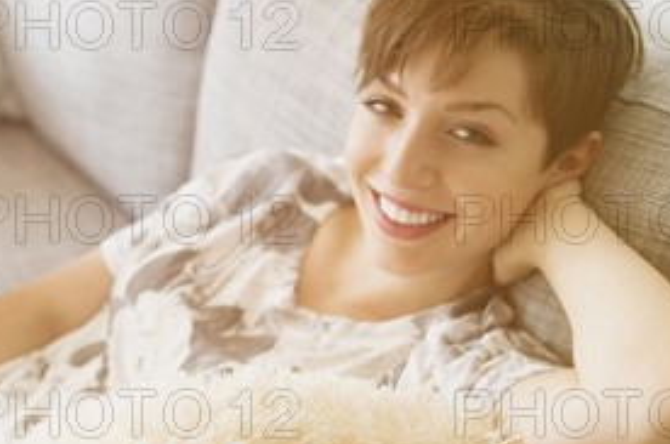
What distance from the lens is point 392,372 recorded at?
45.6 inches

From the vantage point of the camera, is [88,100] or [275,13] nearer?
[275,13]

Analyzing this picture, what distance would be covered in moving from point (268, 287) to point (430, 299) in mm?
166

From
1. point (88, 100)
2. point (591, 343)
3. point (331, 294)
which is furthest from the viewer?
point (88, 100)

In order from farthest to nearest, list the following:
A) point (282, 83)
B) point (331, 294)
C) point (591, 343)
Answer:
1. point (282, 83)
2. point (331, 294)
3. point (591, 343)

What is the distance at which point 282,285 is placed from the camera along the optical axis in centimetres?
126

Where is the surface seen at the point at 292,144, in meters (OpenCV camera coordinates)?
(-0.05, -0.09, 1.49)

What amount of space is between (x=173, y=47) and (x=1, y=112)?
0.53m

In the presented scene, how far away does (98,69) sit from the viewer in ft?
5.96

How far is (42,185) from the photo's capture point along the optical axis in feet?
6.33

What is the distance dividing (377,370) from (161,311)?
0.79ft

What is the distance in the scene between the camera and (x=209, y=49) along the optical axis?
1.68 meters

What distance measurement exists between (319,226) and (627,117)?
32 cm

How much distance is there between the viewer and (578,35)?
3.71 ft

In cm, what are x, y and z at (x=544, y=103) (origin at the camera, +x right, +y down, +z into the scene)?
(17, -10, 112)

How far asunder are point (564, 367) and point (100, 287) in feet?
1.71

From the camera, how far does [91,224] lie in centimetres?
185

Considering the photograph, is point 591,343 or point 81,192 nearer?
point 591,343

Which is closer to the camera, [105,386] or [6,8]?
[105,386]

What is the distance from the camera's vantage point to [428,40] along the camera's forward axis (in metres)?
1.13

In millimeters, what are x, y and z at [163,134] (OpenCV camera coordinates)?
(-230, -118, 1747)

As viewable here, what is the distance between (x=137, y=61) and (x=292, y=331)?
66 centimetres

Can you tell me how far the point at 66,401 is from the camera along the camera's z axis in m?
1.26
